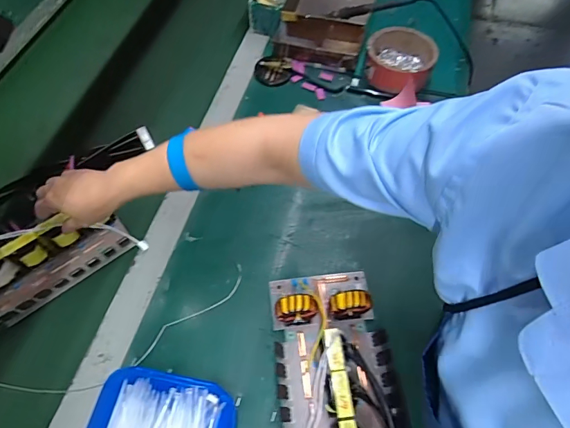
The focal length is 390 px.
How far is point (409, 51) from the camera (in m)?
0.67
